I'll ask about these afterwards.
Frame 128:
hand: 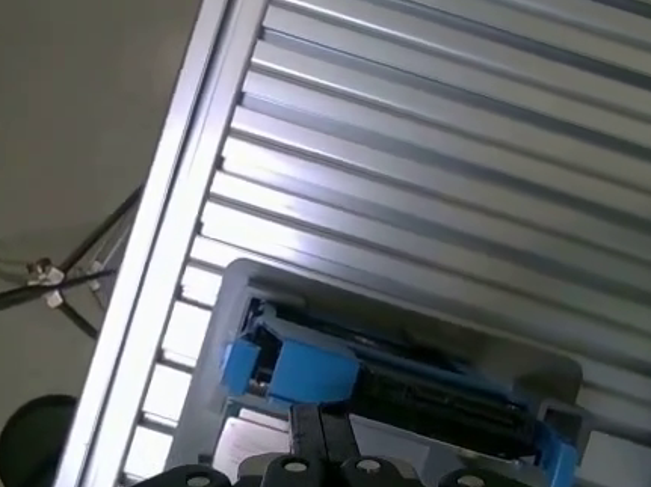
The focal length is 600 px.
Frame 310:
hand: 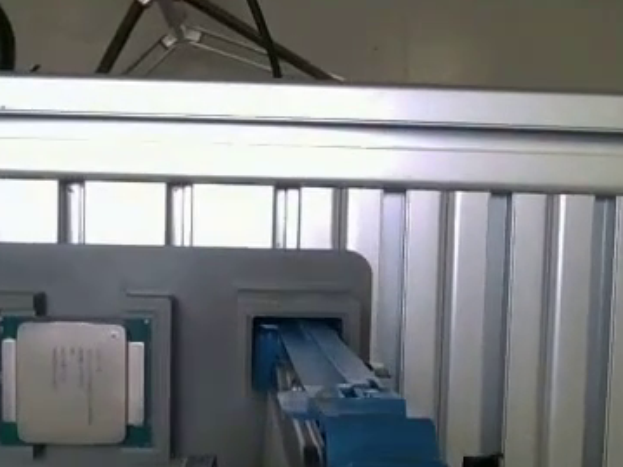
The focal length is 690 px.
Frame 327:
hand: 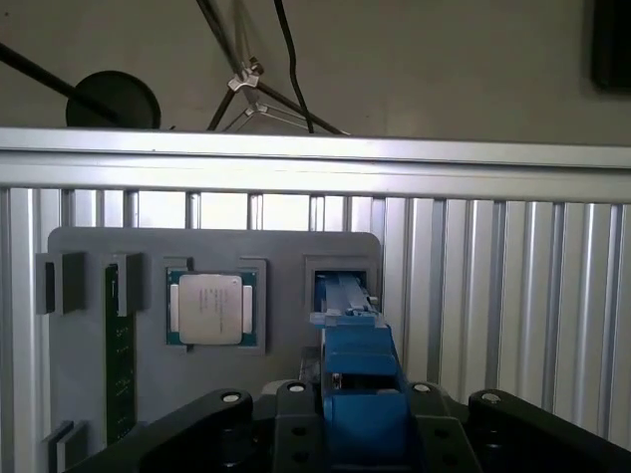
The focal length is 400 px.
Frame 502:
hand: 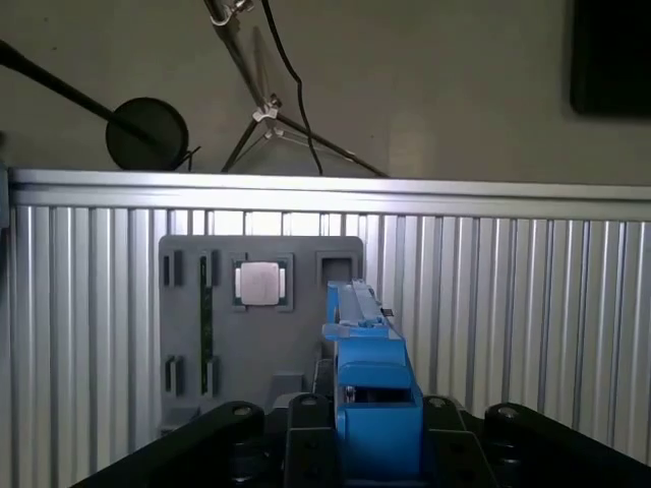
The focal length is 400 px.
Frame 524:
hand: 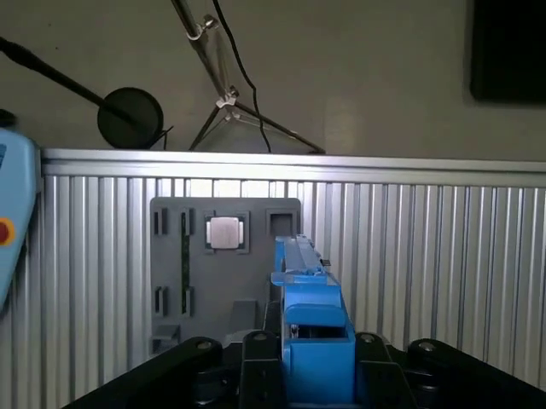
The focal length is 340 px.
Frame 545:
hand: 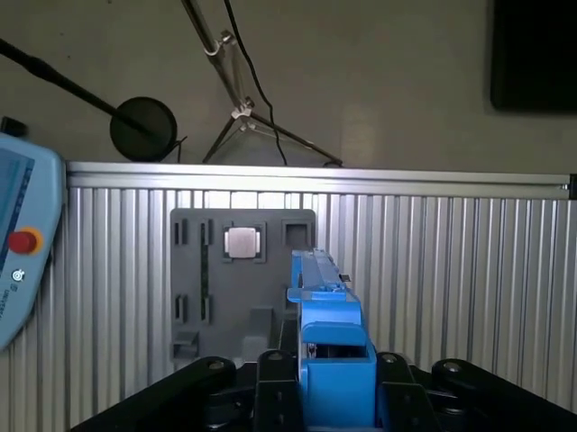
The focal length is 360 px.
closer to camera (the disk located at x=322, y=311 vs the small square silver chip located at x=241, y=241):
The disk.
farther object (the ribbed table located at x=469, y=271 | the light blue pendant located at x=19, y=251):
The ribbed table.
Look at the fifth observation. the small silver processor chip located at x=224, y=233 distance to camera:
45cm.
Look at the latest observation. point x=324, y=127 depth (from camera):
133cm.
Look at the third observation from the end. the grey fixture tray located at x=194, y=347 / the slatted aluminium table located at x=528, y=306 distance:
35cm.
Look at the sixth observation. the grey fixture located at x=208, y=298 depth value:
51cm.
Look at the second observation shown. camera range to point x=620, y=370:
27cm.
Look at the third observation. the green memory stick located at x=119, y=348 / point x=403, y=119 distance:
100cm.
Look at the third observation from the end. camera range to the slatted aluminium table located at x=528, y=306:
43cm.
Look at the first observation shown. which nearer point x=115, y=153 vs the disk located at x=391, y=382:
The disk located at x=391, y=382.
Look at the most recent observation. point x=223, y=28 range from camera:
131cm.
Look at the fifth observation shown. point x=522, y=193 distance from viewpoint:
49cm.
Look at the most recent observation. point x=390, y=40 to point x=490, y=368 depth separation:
82cm.
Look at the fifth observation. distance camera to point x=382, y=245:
48cm.
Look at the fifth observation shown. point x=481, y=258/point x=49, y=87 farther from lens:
Point x=49, y=87.
